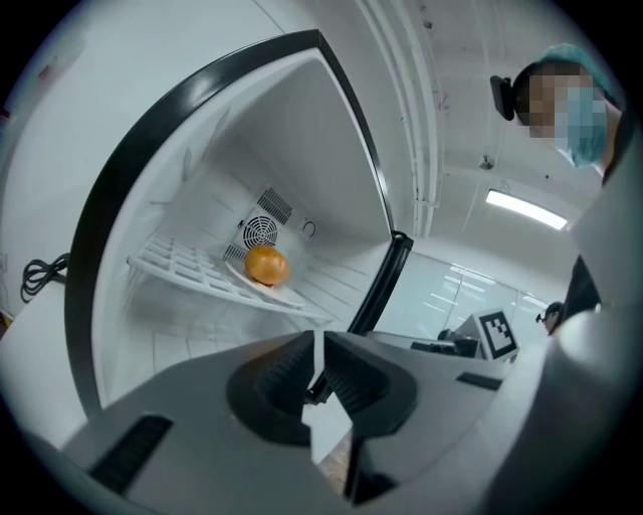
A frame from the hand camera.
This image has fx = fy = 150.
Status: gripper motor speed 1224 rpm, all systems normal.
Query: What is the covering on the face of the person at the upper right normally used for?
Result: It is a face mask, used to cover the nose and mouth and limit the spread of germs or dust.
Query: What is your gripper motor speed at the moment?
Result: My gripper motor speed is 1224 rpm.
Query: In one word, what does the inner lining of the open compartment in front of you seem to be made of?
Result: Plastic
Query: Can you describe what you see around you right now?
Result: I'm looking into a small, open white refrigerator with a round orange item on a white plate on its shelf. My gripper is in the foreground, and a person wearing a face mask is at the upper right. The room is bright and white, with a ceiling light and a black-and-white marker in the background.
Query: how far away is the spot at pixel 306,206 from the camera in this shot
Give it in centimeters. Number only.
Result: 38.4
